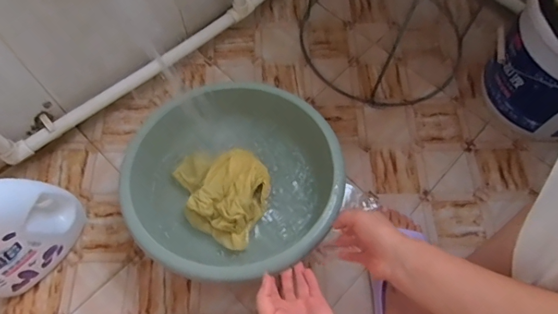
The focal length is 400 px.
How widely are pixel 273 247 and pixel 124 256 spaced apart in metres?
0.26

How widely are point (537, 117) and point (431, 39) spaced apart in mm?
283

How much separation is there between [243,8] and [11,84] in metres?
0.45

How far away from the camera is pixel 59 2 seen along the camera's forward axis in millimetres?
596

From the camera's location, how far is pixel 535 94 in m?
0.71

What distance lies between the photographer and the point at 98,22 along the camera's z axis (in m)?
0.65

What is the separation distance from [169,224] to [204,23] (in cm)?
45.8

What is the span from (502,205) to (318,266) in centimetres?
36.9

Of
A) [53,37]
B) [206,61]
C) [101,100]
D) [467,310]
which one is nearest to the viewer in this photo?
[467,310]

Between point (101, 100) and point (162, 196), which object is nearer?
point (162, 196)

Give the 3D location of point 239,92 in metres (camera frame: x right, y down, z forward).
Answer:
(-0.068, -0.112, 0.690)

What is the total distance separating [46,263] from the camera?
0.64 m

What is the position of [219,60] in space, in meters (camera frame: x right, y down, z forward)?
(-0.129, -0.211, 0.868)

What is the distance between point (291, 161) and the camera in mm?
719

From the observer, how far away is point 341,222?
512 millimetres

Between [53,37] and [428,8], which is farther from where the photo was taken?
[428,8]

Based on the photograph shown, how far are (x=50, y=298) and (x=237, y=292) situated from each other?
303 millimetres

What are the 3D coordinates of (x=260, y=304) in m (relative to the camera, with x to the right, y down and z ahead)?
(-0.021, 0.168, 0.455)

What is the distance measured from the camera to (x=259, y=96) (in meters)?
0.69

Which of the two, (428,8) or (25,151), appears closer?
(25,151)

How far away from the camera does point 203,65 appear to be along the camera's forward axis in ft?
2.81

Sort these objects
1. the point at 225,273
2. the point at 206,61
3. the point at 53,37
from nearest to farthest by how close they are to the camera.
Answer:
the point at 225,273, the point at 53,37, the point at 206,61

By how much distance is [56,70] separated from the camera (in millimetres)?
679
